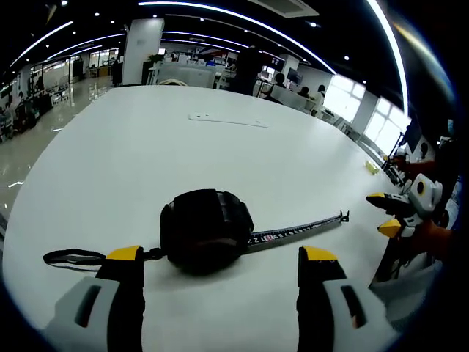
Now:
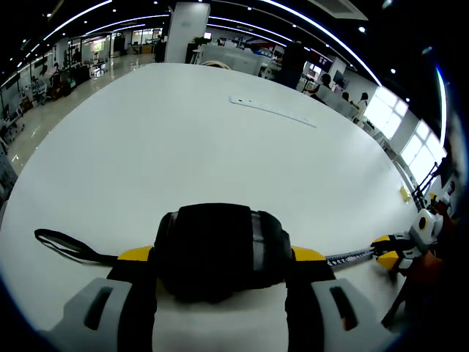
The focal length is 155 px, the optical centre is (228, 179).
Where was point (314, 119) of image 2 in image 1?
[268, 120]
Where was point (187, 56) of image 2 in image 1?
[143, 75]
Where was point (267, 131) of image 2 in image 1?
[225, 140]
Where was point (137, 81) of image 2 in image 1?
[104, 109]
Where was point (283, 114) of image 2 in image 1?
[239, 121]
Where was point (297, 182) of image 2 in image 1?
[256, 176]
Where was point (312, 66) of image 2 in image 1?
[265, 68]
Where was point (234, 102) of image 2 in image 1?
[192, 119]
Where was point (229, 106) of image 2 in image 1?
[189, 123]
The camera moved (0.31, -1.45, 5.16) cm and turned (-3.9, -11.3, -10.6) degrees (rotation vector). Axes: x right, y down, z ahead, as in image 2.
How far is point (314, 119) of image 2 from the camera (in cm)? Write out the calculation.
Same point in image 1: (268, 120)
Lens distortion: too large to triangulate
Estimated depth: about 49.4 cm
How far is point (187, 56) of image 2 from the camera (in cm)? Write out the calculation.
Same point in image 1: (143, 75)
Lens distortion: too large to triangulate
Estimated depth: about 338.5 cm
